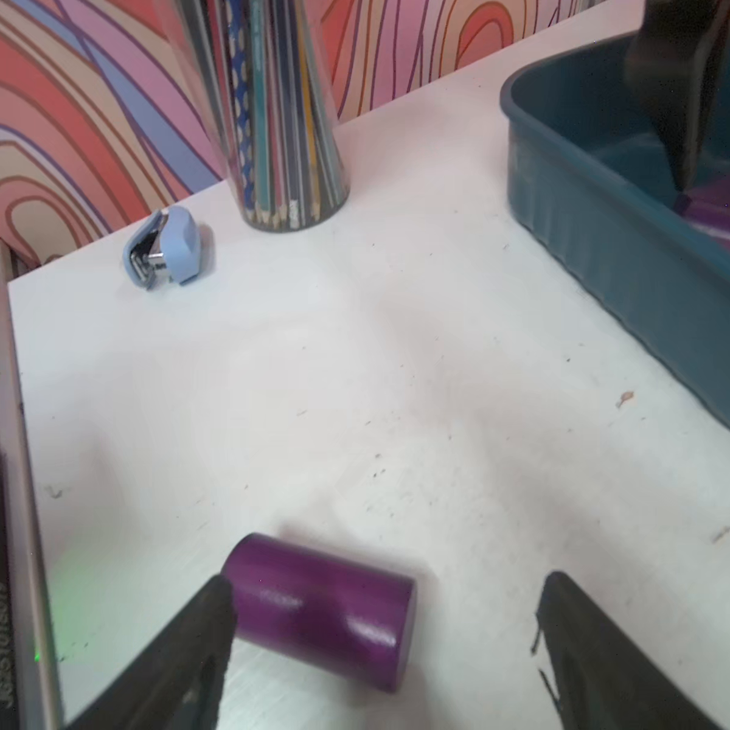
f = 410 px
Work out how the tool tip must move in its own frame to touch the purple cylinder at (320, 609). 2.0 centimeters to the left, 2.9 centimeters down, 1.7 centimeters forward
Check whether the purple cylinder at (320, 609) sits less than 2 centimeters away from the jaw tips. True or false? false
